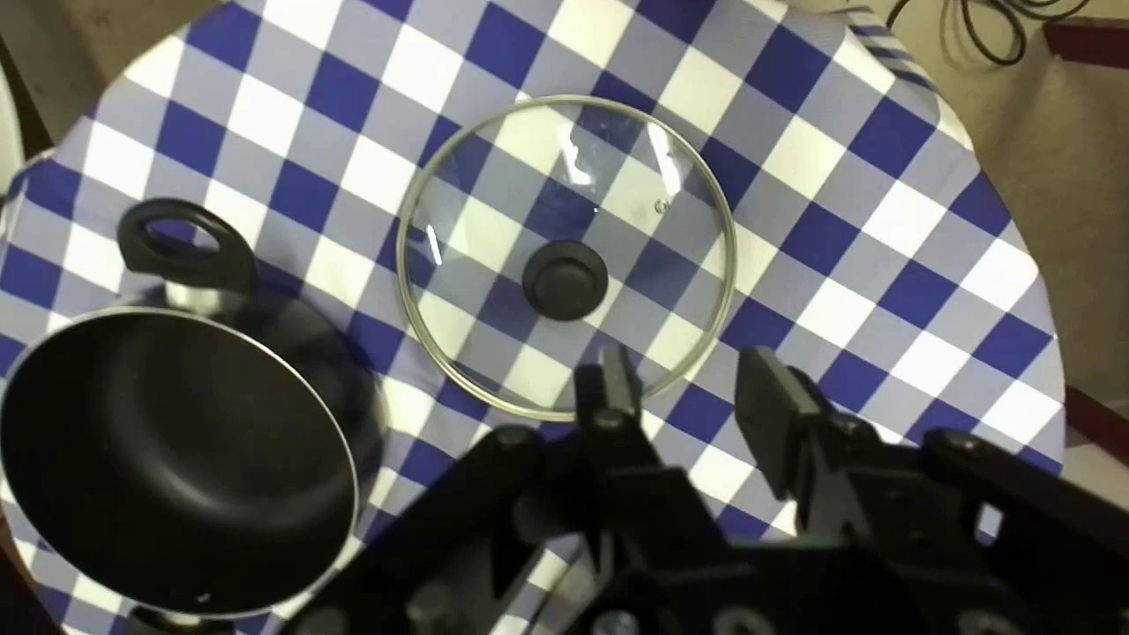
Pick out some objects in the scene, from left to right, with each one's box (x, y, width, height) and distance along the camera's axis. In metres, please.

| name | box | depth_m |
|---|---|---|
| blue checkered tablecloth | [0, 0, 1064, 635] | 0.481 |
| black cooking pot | [0, 199, 380, 420] | 0.555 |
| glass pot lid | [396, 95, 340, 326] | 0.489 |

